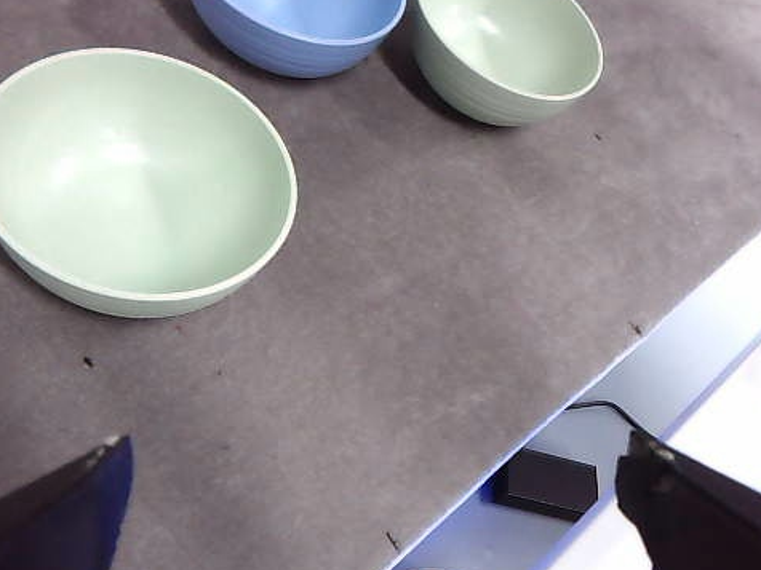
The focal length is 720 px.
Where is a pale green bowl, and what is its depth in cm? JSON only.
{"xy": [128, 174], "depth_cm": 37.1}
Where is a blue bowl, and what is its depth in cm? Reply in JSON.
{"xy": [301, 0], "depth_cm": 49.0}
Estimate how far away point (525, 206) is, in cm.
47.9
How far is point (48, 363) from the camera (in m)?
0.317
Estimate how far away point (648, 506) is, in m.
0.122
